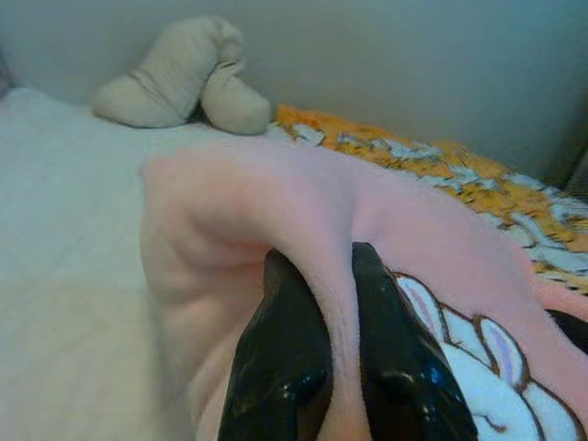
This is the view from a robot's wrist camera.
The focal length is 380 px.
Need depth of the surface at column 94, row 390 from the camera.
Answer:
12.7 inches.
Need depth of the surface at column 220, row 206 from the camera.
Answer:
4.2 inches.
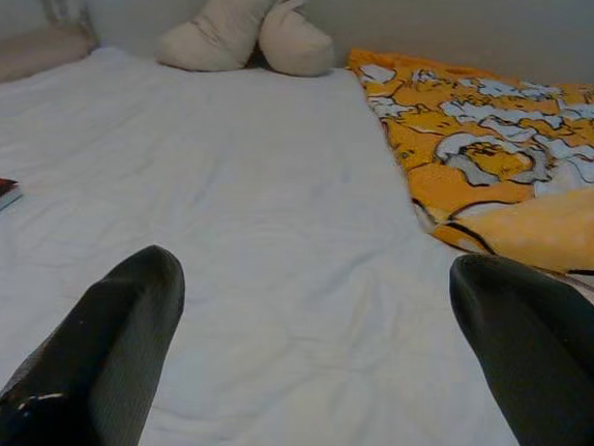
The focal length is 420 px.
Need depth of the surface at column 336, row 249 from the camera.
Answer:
16.8 inches.
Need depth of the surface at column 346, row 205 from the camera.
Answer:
20.3 inches.
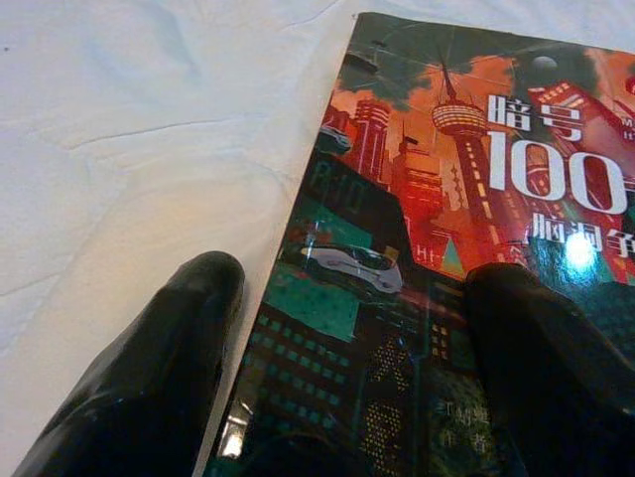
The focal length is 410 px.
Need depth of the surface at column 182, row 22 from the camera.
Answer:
7.9 inches.
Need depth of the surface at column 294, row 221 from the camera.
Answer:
4.4 inches.
